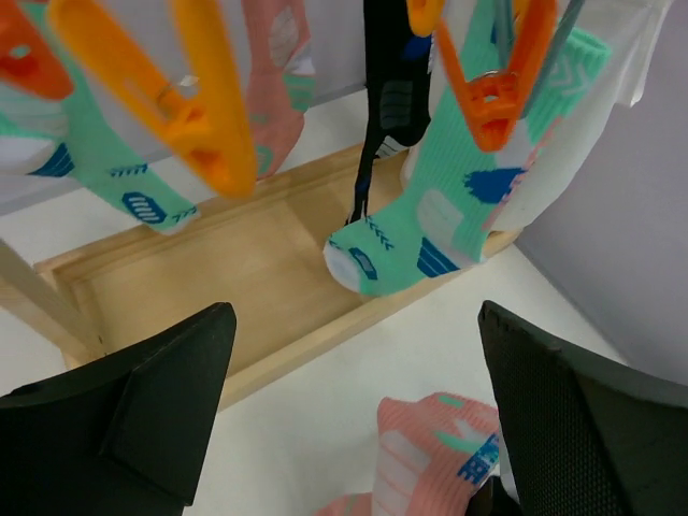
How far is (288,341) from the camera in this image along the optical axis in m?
0.509

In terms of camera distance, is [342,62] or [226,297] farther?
[342,62]

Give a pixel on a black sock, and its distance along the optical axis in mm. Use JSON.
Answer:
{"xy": [387, 98], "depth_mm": 334}

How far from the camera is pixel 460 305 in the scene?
0.571 meters

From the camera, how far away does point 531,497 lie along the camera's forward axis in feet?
0.341

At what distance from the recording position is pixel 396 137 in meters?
0.372

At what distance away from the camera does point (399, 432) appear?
0.278 m

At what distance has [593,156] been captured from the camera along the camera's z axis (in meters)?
0.510

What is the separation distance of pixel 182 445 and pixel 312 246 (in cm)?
47.6

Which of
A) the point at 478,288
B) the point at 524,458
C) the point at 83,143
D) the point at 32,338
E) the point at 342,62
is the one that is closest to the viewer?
the point at 524,458

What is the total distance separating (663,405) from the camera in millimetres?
61

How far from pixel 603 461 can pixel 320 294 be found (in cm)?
48.1

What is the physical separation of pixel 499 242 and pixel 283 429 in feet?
1.216

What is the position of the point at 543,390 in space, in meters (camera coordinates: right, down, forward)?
(0.045, 0.030, 0.096)

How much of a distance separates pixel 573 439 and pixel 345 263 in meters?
0.423

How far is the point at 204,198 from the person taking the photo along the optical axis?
599mm

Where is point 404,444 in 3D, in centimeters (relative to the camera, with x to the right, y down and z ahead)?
(3.6, 12.1, 27.1)

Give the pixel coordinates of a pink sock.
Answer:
(274, 75)

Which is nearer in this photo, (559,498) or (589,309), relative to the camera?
(559,498)
